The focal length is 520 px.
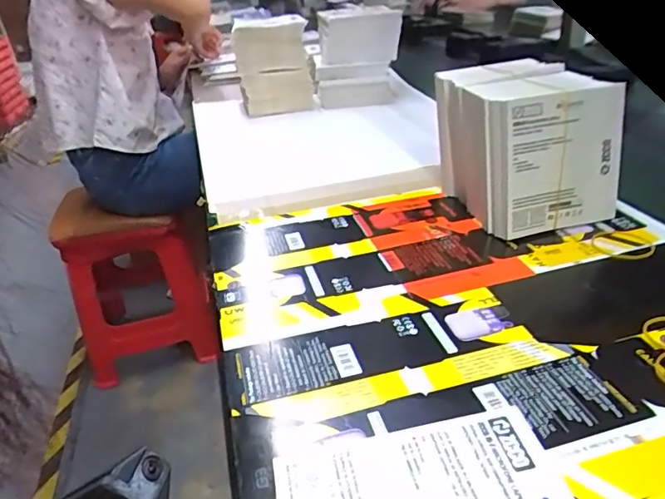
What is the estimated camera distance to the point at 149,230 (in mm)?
1337

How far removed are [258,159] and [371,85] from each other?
0.298m

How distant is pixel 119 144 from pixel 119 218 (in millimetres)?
209

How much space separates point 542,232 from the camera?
0.474 meters

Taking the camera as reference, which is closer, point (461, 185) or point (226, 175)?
point (461, 185)

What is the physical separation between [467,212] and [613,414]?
0.265m

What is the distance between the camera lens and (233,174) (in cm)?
115.6

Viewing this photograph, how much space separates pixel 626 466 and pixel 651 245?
0.781 feet

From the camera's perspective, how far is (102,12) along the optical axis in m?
1.209

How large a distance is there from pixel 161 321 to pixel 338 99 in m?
0.860

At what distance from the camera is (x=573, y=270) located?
1.402 ft

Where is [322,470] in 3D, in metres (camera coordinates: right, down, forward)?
(-0.004, 0.100, 0.237)

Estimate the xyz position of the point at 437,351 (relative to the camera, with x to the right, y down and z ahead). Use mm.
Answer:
(72, 69, 357)

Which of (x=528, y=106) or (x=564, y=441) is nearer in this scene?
(x=564, y=441)

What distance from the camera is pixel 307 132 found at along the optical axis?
938 mm

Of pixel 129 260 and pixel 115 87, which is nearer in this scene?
pixel 115 87

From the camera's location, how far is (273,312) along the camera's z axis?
0.412 meters

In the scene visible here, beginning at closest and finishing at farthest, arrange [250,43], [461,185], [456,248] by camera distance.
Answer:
[456,248], [461,185], [250,43]

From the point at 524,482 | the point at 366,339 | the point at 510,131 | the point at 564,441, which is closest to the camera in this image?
the point at 524,482

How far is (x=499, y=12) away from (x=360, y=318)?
1.458m

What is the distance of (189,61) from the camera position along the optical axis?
4.873 ft

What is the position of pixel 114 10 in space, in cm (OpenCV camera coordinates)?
(-50.9, -55.7, 122.3)

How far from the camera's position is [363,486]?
22.9 centimetres
